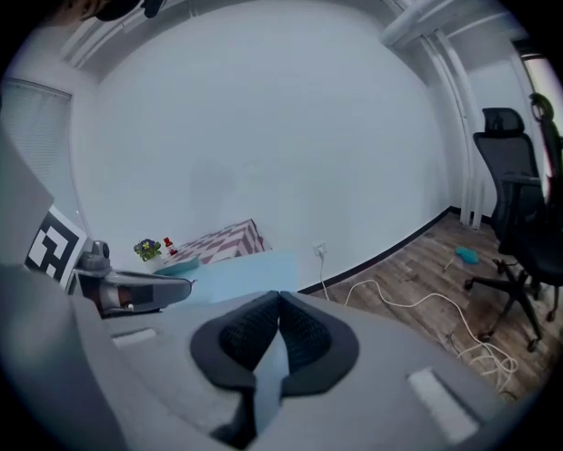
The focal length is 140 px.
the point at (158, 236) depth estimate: 76.7 cm.
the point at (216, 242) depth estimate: 55.3 cm.
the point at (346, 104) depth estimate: 64.9 cm.
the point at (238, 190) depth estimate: 74.4 cm.
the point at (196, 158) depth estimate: 66.3 cm.
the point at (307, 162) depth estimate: 73.9 cm.
